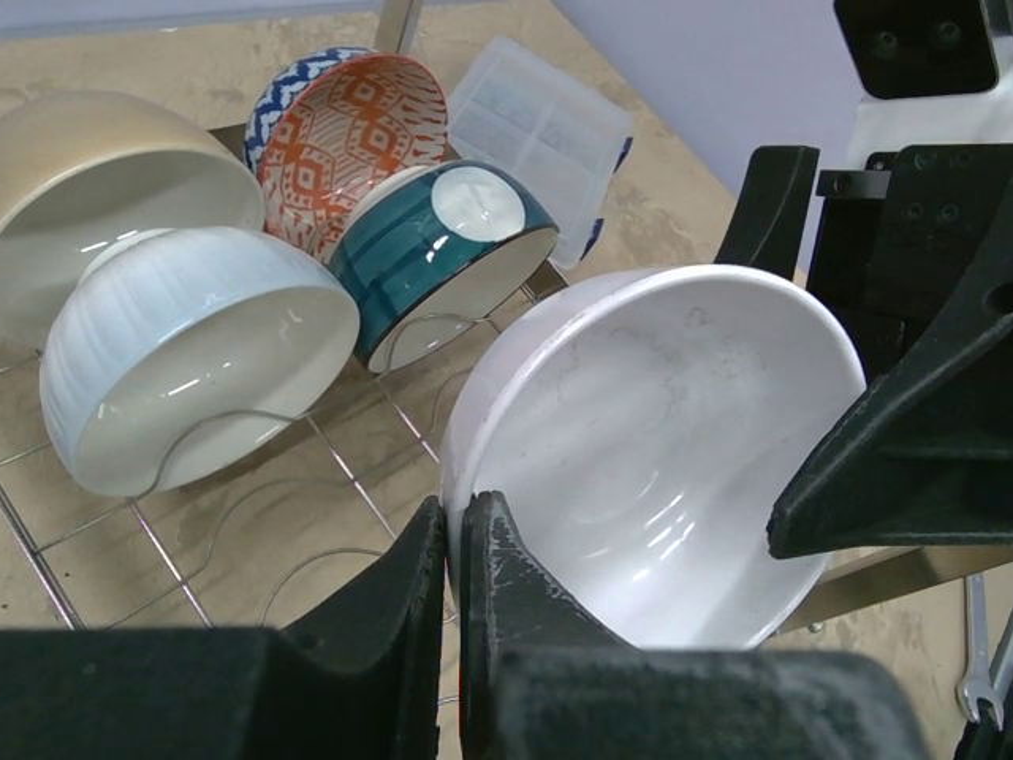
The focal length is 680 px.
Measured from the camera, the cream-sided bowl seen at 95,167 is 23.3 centimetres away.
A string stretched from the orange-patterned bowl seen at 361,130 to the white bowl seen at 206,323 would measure 21.3 centimetres.
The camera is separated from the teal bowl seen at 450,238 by 27.7 centimetres.
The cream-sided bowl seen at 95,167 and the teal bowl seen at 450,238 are 12.8 centimetres apart.
